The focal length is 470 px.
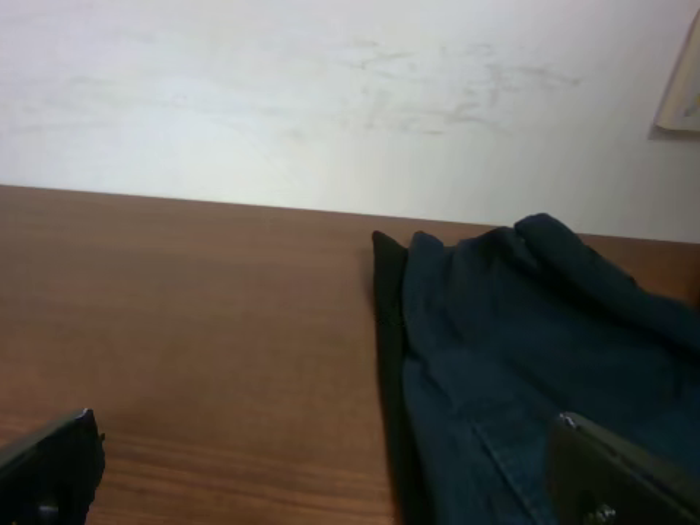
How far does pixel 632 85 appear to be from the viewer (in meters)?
0.543

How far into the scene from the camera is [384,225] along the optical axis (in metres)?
0.608

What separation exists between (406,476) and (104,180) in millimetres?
547

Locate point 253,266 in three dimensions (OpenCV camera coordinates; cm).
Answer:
(-10.3, 0.4, 49.5)

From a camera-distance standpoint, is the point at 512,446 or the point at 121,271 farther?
the point at 121,271

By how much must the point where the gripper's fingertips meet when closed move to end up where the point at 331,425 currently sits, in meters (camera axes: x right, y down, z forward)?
(-0.007, 0.075, 0.224)

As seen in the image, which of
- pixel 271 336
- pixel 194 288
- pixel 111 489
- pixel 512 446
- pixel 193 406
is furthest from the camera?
pixel 194 288

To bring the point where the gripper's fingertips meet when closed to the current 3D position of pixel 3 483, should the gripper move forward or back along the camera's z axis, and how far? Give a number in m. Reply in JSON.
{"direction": "back", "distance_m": 0.031}

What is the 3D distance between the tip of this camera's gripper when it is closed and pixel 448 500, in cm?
18.7

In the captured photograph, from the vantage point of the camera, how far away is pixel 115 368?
13.62 inches

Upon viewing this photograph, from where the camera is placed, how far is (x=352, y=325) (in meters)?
0.418

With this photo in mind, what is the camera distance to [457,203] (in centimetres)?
62.0

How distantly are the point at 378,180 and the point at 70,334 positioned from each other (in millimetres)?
390

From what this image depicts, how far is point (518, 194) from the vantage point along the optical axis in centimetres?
61.2

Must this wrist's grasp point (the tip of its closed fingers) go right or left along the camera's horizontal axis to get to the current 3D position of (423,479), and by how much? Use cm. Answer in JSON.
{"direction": "right", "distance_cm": 4.7}

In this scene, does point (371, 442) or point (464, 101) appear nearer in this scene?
point (371, 442)

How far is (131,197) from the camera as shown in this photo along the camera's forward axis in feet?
2.035

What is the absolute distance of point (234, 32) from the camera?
0.527 meters

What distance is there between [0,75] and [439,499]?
26.15 inches

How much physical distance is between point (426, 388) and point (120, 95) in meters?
0.501

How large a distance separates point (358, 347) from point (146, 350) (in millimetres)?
169

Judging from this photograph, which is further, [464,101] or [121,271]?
[464,101]

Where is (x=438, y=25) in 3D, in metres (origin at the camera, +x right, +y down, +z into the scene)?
(0.095, -0.258, 0.519)

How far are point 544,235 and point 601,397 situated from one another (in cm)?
18.2

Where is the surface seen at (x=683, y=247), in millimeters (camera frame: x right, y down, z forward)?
(422, -20, 622)

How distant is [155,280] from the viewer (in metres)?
0.454

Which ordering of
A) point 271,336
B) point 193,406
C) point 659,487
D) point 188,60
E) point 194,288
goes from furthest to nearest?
point 188,60 → point 194,288 → point 271,336 → point 193,406 → point 659,487
